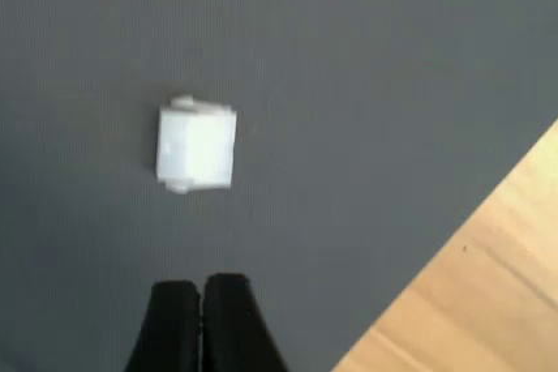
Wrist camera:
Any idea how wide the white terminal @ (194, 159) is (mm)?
approximately 24 mm
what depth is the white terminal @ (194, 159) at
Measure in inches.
approximately 10 in
